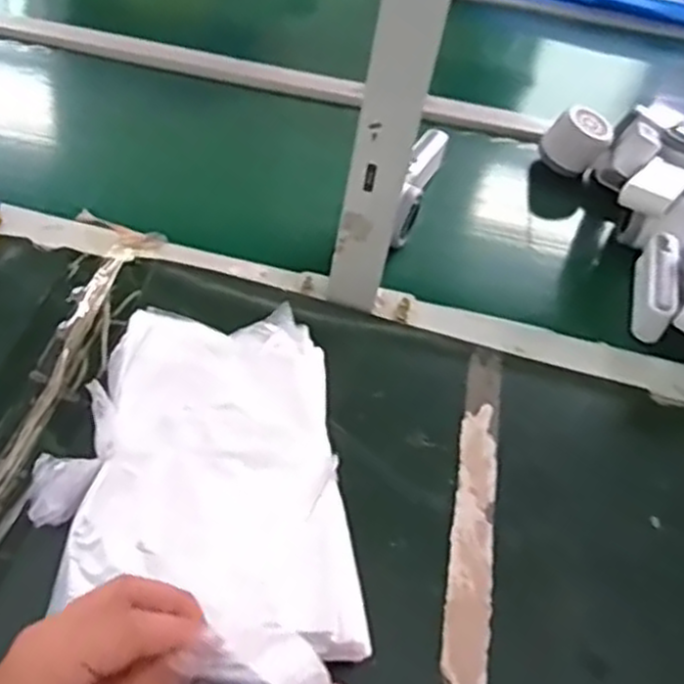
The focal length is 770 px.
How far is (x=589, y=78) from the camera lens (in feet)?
4.469

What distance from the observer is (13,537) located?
1.558 feet

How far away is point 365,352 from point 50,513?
0.260 meters

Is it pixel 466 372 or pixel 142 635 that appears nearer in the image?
pixel 142 635

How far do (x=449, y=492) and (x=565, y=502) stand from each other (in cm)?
8.3

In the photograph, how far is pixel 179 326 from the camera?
20.91 inches

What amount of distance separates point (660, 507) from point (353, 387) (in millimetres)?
229

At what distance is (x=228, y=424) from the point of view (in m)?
0.496

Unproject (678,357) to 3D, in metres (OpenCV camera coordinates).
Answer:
(0.278, 0.011, 0.685)

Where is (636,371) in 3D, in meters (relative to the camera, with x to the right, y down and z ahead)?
(0.235, 0.021, 0.660)

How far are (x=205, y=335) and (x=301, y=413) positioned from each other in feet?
0.290

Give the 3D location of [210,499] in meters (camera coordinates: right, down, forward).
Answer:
(-0.079, 0.092, 0.458)

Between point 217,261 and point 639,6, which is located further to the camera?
point 639,6

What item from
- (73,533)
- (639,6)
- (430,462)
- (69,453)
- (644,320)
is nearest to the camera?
(73,533)

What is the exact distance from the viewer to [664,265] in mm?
705

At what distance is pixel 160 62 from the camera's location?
0.903 m

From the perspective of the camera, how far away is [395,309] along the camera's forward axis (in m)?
0.658

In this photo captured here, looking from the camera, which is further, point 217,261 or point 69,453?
point 217,261

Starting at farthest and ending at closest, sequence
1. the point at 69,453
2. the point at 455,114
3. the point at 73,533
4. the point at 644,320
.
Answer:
the point at 455,114 > the point at 644,320 > the point at 69,453 > the point at 73,533

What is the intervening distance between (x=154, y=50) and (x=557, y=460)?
0.658 metres

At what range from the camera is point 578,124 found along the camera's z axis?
0.797m

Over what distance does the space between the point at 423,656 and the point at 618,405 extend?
0.873ft

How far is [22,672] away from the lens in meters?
0.305
